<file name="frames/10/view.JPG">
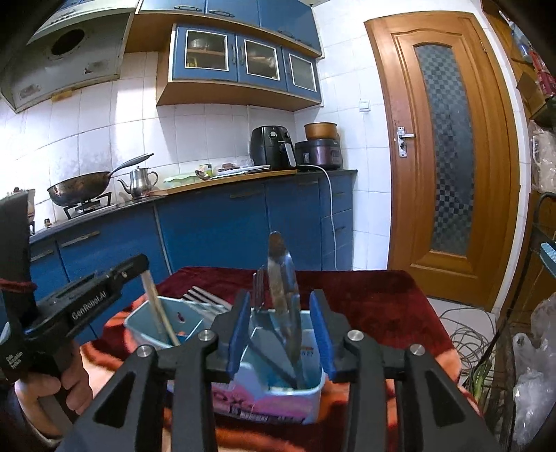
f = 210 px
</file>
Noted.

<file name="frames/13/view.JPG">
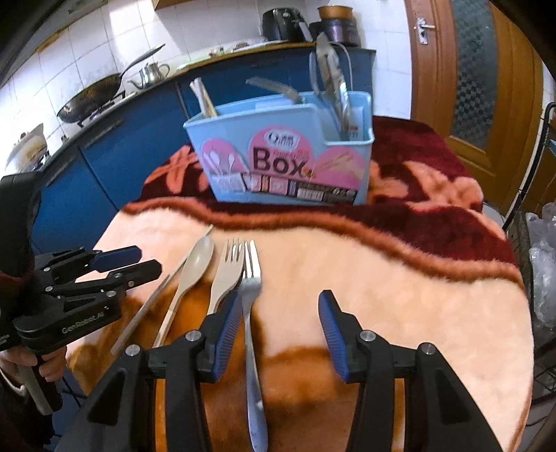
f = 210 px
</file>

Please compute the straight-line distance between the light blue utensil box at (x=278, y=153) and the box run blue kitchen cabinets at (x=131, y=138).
625 millimeters.

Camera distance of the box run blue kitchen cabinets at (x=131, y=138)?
507 millimeters.

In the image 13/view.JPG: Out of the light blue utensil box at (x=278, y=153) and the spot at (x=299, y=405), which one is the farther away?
The light blue utensil box at (x=278, y=153).

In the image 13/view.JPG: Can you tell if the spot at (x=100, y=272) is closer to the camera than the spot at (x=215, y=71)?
Yes.

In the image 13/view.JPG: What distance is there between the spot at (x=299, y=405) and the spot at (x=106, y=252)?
204 millimeters.

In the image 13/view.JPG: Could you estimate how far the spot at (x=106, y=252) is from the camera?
154 millimeters.

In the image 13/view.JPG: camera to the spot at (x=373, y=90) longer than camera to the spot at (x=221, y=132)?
Yes.

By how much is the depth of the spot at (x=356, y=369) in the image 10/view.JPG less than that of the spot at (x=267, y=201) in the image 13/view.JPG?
171 millimeters.

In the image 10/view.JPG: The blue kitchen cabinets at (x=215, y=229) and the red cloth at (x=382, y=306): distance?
639 millimeters.

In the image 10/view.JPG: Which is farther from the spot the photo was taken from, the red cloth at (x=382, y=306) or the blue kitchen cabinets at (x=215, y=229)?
The blue kitchen cabinets.

